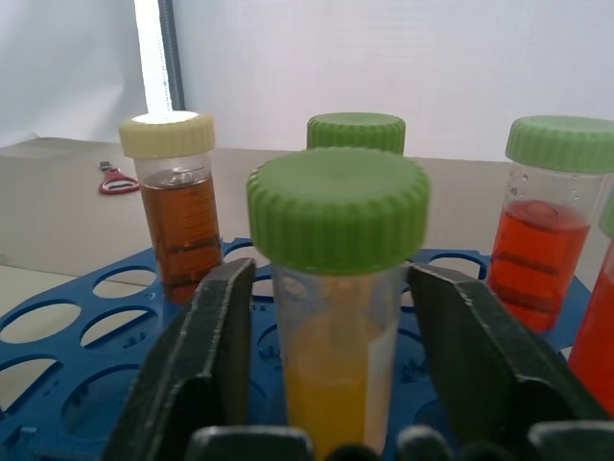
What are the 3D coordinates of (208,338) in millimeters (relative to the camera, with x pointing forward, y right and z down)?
(64, -16, 18)

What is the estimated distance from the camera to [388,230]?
0.066 meters

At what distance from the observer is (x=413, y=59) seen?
0.740 meters

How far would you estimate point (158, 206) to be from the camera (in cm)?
15.1

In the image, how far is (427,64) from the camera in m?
0.737

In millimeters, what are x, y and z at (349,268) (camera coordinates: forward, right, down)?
(67, 9, 7)

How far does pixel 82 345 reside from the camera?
15.2 centimetres

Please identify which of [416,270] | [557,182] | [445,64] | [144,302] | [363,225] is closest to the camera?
[363,225]

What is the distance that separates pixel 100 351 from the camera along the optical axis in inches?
5.34

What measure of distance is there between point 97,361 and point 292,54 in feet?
2.603

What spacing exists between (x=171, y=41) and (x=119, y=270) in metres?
0.805

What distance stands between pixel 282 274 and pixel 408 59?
0.783 meters

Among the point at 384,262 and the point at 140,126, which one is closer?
the point at 384,262

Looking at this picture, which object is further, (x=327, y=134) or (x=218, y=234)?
(x=218, y=234)

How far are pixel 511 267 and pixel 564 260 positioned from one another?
0.018 meters

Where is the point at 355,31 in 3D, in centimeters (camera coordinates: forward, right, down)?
(74.9, 10.9, -40.0)

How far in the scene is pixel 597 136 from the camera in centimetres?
11.4

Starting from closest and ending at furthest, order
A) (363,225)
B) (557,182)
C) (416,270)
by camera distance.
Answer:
(363,225) → (416,270) → (557,182)

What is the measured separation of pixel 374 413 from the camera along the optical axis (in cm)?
9.3

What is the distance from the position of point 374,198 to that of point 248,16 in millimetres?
861

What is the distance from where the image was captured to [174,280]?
0.164m

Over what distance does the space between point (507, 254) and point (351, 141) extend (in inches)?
3.01
